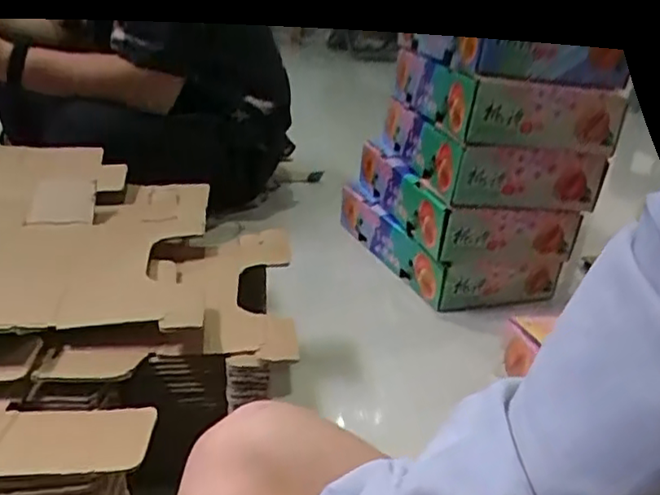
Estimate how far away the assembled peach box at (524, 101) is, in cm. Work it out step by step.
Endpoints: (394, 86), (620, 133)
Actual size ~ 40.1 cm
Size in the image = sqrt((620 - 394)**2 + (133 - 86)**2) = 231 px
Focal length ~ 640 px
Depth = focal length * actual size / size in the image = 640 * 40.1 / 231 = 111.1 cm
